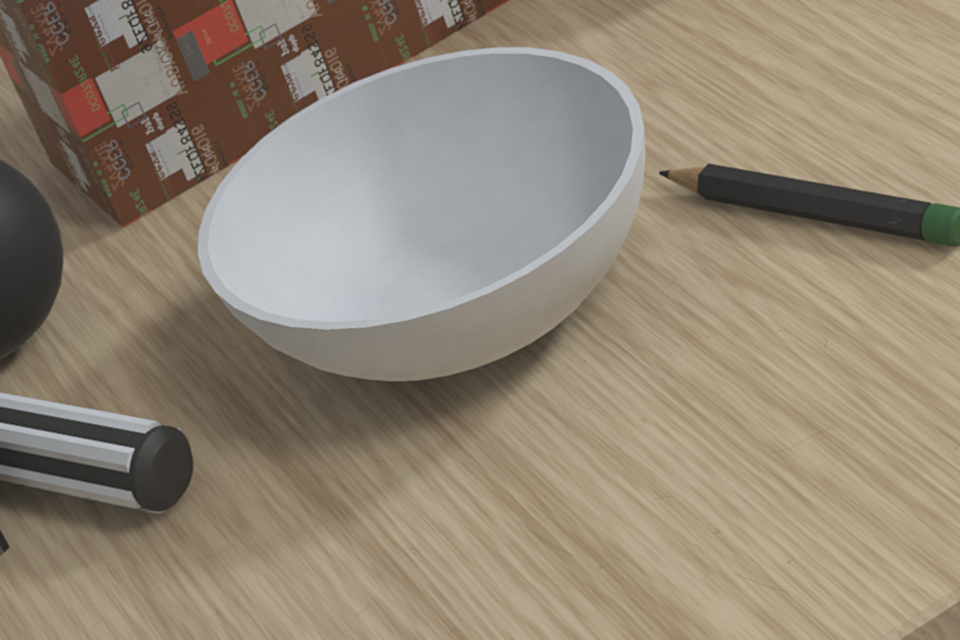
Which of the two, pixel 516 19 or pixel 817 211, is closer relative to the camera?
pixel 817 211

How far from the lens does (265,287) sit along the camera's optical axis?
2.302ft

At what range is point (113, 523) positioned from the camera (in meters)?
0.67

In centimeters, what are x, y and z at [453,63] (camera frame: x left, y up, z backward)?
(0.8, 7.6, -72.7)

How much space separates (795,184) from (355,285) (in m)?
0.13

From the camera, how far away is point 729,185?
0.70 metres

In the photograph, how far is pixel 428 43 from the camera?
2.707 ft

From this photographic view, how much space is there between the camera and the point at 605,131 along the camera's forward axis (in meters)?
0.70

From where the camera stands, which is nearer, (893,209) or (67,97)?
(893,209)

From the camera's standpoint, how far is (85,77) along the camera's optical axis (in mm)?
764

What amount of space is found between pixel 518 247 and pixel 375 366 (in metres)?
0.08

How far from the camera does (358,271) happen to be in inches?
28.45

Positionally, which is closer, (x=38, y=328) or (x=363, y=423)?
(x=363, y=423)

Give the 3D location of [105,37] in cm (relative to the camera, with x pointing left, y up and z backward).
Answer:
(11.6, 8.7, -76.2)

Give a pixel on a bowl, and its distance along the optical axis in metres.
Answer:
[430, 213], 0.732 metres

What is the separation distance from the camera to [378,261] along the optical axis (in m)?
0.73

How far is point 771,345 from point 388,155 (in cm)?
14.6

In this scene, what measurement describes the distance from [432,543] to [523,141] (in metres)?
0.15
